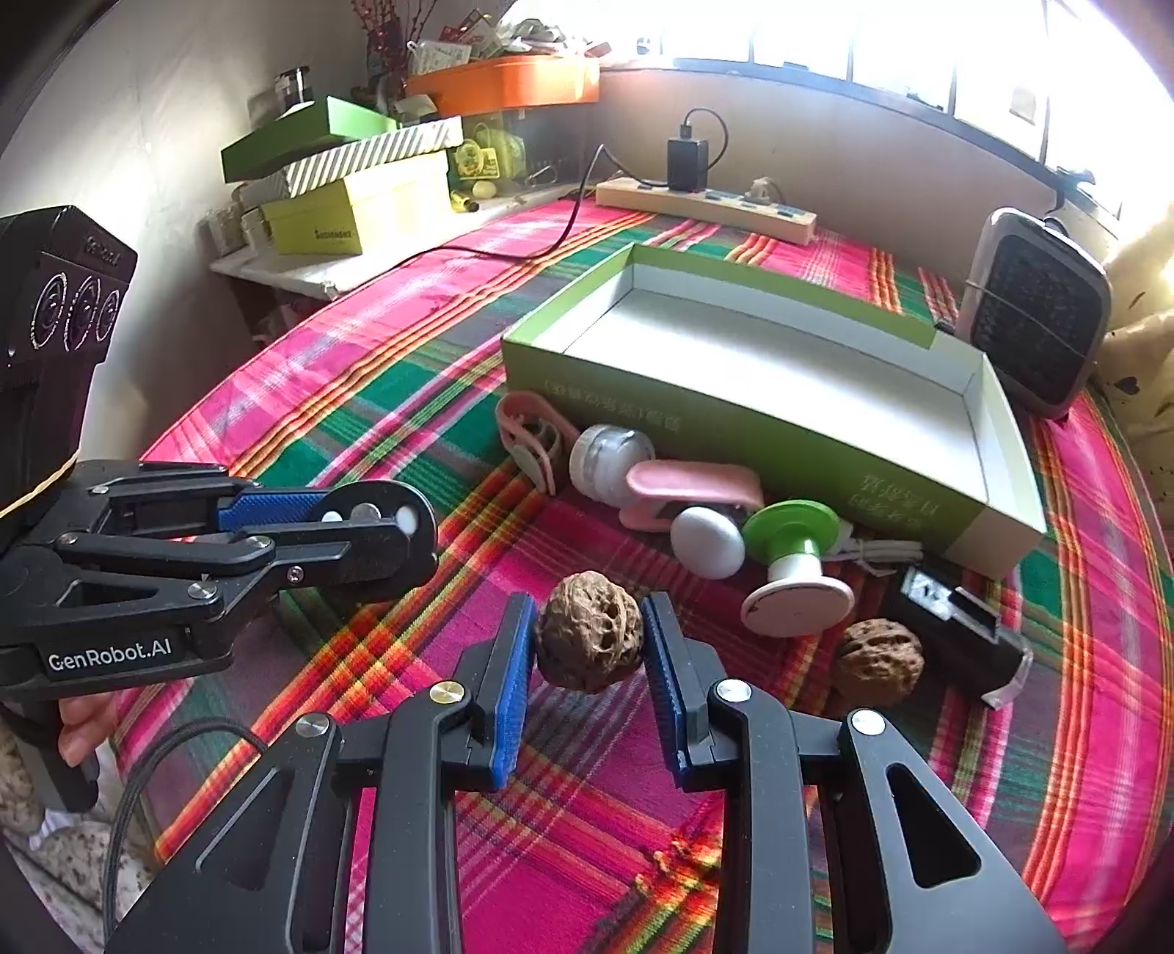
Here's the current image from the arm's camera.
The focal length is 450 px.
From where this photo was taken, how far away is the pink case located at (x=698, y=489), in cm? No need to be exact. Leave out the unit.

14

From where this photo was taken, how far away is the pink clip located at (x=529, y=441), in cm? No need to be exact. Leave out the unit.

17

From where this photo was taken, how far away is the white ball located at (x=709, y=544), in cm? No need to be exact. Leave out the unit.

13

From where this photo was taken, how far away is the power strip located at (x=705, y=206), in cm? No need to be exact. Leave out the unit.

40

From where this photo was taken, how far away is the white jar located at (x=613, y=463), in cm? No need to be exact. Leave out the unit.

15

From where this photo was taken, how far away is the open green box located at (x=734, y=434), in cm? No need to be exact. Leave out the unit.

16

